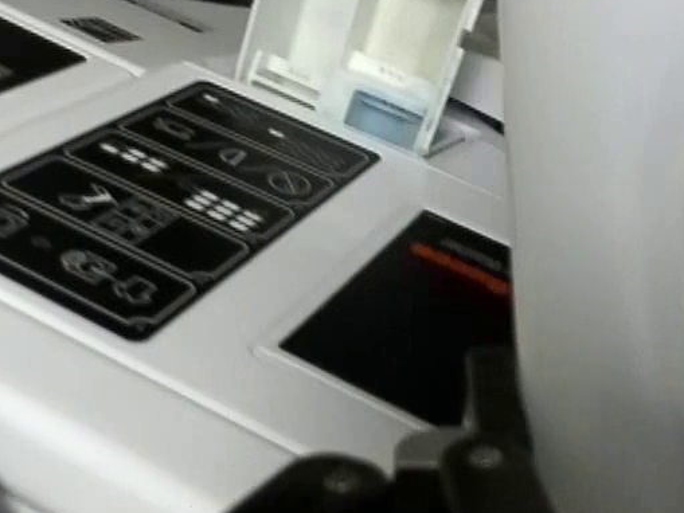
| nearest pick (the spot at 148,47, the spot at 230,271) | spot at 230,271 |
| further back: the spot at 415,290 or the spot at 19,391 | spot at 415,290 |
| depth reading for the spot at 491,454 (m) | 0.125 |
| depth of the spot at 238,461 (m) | 0.291 |
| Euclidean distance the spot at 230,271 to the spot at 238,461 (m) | 0.105 |
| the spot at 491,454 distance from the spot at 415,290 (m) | 0.278 |
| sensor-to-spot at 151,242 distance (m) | 0.384 |
